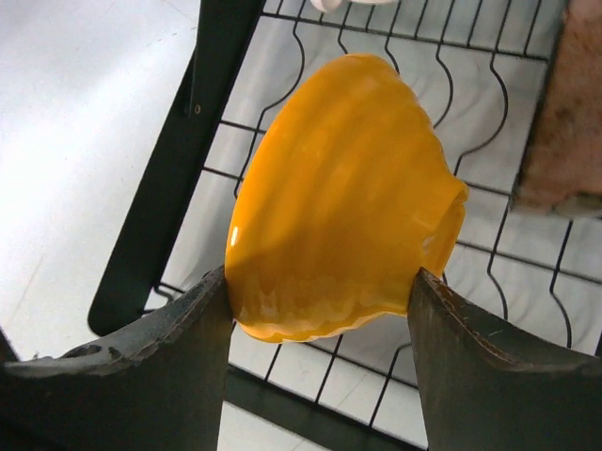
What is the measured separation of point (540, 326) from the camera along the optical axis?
22.1 cm

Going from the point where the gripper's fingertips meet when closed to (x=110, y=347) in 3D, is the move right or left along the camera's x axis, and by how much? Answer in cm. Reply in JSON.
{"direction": "left", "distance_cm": 4.4}

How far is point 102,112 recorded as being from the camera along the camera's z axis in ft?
1.219

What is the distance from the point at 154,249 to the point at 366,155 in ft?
0.669

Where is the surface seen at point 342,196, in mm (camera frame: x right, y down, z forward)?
(13, -9, 121)

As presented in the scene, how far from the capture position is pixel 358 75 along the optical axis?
12.9 cm

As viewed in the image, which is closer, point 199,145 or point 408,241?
point 408,241

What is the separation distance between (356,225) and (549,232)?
163 millimetres

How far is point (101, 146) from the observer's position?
1.200 ft

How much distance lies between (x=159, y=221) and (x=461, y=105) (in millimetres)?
213

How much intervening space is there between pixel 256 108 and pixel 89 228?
182mm

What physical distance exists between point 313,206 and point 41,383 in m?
0.083

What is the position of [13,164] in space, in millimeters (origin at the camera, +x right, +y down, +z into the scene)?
(-271, -57, 395)

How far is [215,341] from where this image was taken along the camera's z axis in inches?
4.56

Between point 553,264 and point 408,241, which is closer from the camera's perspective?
point 408,241

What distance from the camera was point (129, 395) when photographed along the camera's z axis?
67 mm

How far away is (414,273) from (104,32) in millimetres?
389

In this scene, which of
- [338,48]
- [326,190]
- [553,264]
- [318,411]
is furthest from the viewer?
[338,48]

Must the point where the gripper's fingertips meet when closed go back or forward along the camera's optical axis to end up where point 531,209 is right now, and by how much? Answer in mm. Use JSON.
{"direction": "forward", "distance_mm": 30}

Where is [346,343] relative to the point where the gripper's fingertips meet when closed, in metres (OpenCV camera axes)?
(0.021, 0.056, 0.102)

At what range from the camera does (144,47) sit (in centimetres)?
36.9

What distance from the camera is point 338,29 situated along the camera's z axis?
288mm

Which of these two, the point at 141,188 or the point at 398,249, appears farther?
the point at 141,188

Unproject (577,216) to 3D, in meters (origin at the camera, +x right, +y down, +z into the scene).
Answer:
(0.126, -0.004, 0.177)

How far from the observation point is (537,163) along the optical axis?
0.156m

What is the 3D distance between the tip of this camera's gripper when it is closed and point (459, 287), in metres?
0.125

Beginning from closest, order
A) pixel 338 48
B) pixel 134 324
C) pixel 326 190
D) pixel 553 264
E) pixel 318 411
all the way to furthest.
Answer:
pixel 134 324, pixel 326 190, pixel 553 264, pixel 318 411, pixel 338 48
